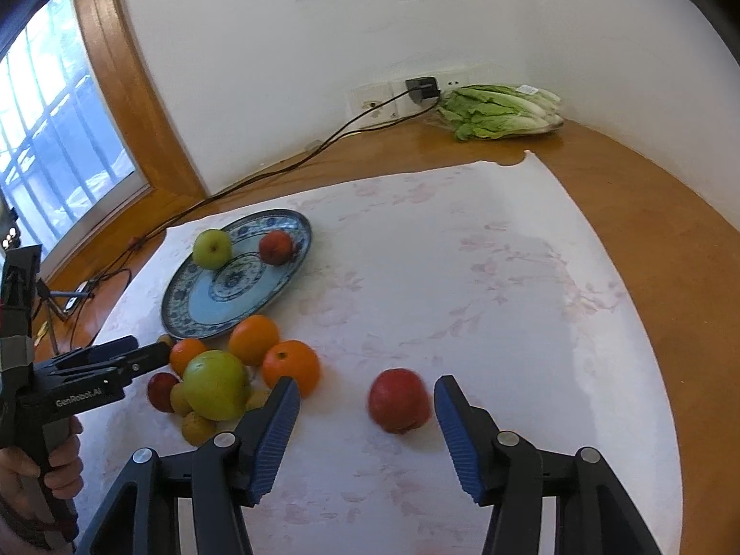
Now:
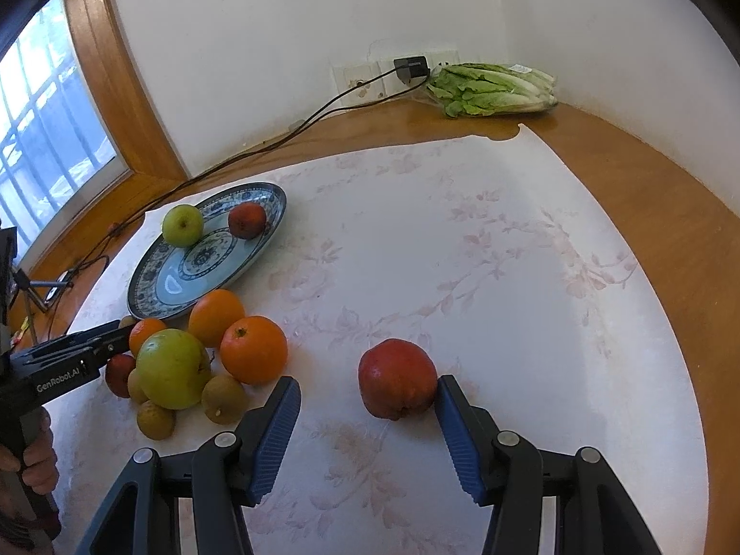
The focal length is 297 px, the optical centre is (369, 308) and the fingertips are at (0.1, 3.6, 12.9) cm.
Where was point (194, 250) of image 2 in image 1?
[224, 272]
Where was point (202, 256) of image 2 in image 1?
[232, 279]
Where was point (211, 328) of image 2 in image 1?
[252, 351]
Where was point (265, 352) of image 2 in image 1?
[302, 372]
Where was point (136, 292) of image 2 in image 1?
[169, 311]
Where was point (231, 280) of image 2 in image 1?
[266, 305]
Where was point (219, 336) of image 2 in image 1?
[260, 358]
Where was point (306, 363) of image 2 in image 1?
[335, 381]
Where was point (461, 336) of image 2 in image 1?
[468, 357]
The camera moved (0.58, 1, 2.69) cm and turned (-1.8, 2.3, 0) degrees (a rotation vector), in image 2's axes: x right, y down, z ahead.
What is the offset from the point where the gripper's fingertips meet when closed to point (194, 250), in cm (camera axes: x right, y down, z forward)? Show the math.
Match in image 1: (224, 272)
Lens distortion: too large to triangulate
Estimated depth ≈ 24.5 cm
Right of the camera ≈ -16.8 cm
Down from the camera ≈ -5.6 cm
Offset = (right, down, depth) - fingertips = (-16.8, -5.6, 24.5) - (0.1, 3.6, 12.9) = (-16.9, -9.2, 11.6) cm
Would the fingertips close on that exact spot? no
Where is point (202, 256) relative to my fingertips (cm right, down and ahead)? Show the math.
Match in image 1: (232, 279)
Lens distortion: too large to triangulate
Estimated depth ≈ 23.3 cm
Right of the camera ≈ -15.0 cm
Down from the camera ≈ -4.7 cm
Offset = (right, down, depth) - fingertips = (-15.0, -4.7, 23.3) - (0.1, 3.6, 12.9) = (-15.1, -8.3, 10.4) cm
Would the fingertips close on that exact spot? no
